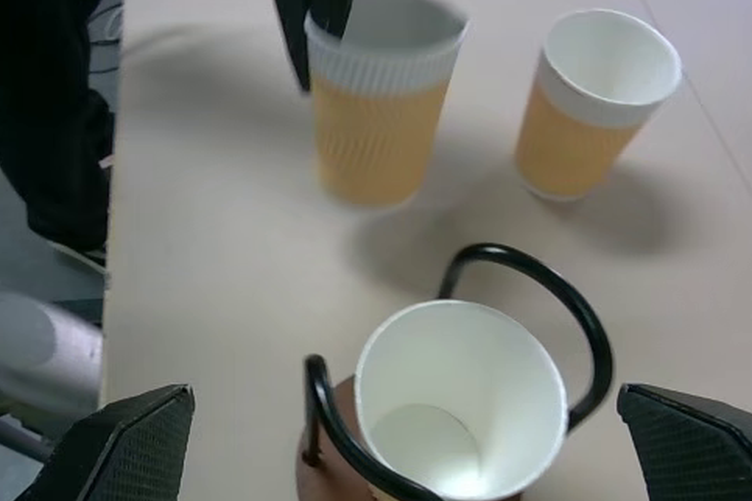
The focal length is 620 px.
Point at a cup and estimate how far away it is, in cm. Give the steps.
Position in the image: (609, 70)
Edges: (537, 65), (629, 139)
Apparent size = √((629 − 537)² + (139 − 65)²) = 118 px
True size ≈ 6.3 cm
Depth = focal length × true size ÷ apparent size = 620 × 6.3 ÷ 118 = 33.1 cm
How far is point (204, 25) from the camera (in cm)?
42.7
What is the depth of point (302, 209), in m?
0.358
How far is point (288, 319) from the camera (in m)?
0.324
